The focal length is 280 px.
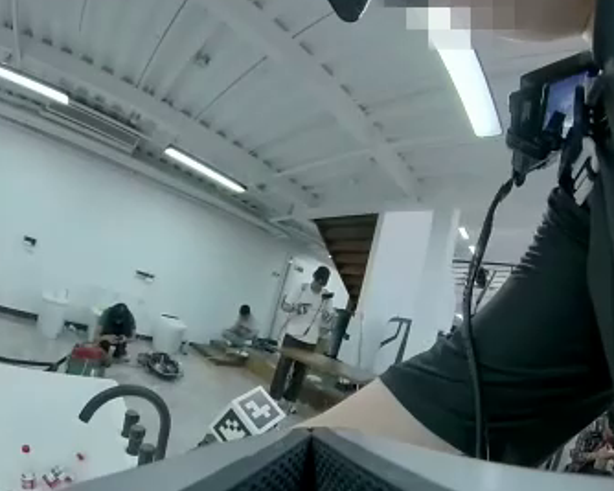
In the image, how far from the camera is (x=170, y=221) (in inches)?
176.82

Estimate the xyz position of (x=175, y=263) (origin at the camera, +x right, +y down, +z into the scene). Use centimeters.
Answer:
(-226.1, 26.8, 452.4)

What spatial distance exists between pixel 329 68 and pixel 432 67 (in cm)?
77.5

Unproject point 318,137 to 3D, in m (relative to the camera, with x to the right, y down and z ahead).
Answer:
(0.128, -1.187, 3.000)

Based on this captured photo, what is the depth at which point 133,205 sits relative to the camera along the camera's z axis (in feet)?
13.422

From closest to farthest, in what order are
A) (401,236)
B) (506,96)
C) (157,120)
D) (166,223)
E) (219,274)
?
(506,96) → (157,120) → (401,236) → (166,223) → (219,274)

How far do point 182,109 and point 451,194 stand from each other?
3195 mm

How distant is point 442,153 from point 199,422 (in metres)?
3.411

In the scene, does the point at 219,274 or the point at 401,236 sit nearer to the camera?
the point at 401,236

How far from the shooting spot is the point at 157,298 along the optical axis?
4287 mm

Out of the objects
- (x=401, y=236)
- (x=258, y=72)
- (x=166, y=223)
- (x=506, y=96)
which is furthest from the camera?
(x=166, y=223)

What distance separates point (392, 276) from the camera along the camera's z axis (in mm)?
3611

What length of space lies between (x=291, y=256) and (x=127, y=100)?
3.891 meters

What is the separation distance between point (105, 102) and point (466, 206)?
4.454 meters

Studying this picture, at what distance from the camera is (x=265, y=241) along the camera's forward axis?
18.823 ft

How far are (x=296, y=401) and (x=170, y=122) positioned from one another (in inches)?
143.46

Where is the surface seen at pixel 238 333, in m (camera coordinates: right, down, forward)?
(-1.292, 1.615, 4.868)

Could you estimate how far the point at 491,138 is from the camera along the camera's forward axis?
2.185 meters

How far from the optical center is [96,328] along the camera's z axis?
271.3cm

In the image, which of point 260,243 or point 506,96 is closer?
point 506,96

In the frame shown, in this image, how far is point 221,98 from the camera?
2727 mm

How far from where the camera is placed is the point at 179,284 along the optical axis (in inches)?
179.21

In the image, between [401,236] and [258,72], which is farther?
[401,236]
